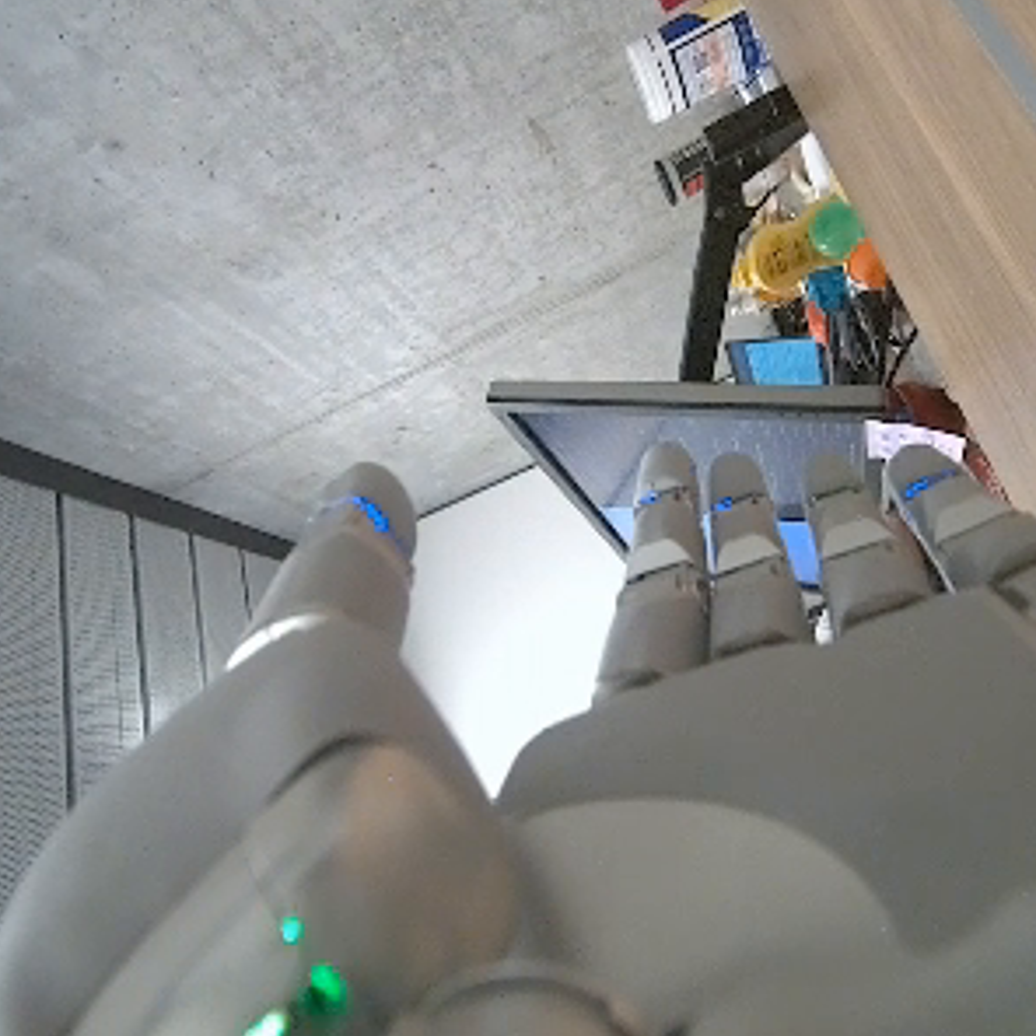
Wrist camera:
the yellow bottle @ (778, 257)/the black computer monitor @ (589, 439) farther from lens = yellow bottle
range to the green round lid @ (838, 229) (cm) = 105.2
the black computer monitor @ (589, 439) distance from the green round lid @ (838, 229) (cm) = 49.8
